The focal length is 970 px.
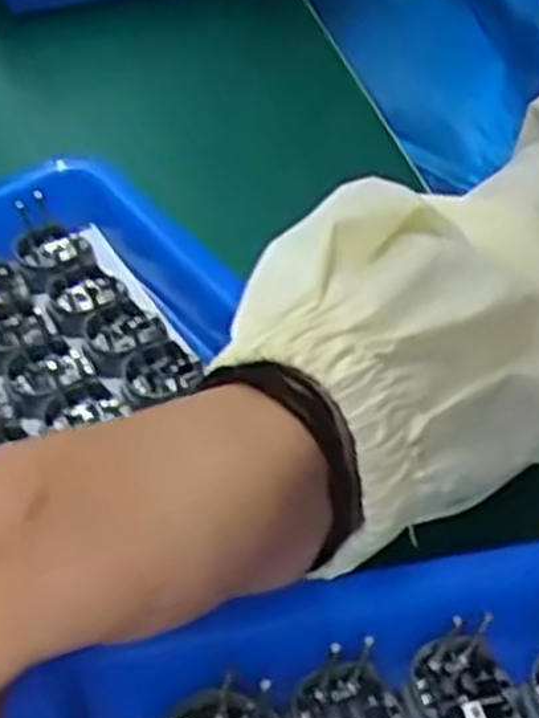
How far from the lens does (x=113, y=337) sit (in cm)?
35.4

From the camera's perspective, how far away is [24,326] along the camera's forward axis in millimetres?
351

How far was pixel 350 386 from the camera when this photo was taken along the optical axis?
206 millimetres

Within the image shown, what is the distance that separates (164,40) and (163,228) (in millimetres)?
224

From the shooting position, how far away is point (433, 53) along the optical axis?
64.5cm

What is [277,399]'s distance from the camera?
20.1 centimetres

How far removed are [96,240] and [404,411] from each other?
208 mm

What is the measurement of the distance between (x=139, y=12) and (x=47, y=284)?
0.253 metres

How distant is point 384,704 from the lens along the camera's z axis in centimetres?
22.0

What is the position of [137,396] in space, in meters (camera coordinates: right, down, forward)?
(-0.043, 0.013, 0.325)

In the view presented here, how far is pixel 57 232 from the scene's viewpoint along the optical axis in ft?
1.294

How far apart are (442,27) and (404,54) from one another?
3.5 centimetres

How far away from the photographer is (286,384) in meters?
0.204

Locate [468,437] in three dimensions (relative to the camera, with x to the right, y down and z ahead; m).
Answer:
(0.049, 0.019, 0.235)

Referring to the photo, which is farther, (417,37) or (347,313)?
(417,37)

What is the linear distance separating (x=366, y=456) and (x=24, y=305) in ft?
0.643

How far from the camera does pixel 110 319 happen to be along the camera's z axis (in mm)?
353

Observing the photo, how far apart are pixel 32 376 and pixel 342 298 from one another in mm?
147

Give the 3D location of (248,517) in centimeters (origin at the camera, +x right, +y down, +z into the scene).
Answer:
(-0.4, 3.0, 18.4)

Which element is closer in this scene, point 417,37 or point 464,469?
point 464,469

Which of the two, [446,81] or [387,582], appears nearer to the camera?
[387,582]
